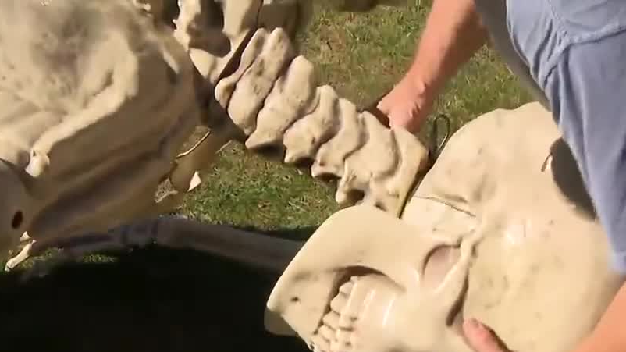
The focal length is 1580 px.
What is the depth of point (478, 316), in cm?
164.0
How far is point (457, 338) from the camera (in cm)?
165.5
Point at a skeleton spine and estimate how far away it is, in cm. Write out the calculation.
Position in the image: (318, 125)
Endpoints: (239, 69), (410, 187)
Size in pixels = √((410 - 239)² + (187 - 69)²) = 208 px
Actual size ≈ 23.3 cm
Depth = focal length · actual size / size in pixels = 1580 · 23.3 / 208 = 177.0 cm
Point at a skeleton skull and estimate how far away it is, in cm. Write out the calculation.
Position in the image: (457, 262)
Endpoints: (274, 331), (588, 202)
Size in pixels = √((588 - 274)² + (331 - 202)²) = 339 px
Actual size ≈ 35.7 cm
Depth = focal length · actual size / size in pixels = 1580 · 35.7 / 339 = 166.4 cm
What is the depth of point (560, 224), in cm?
158.5
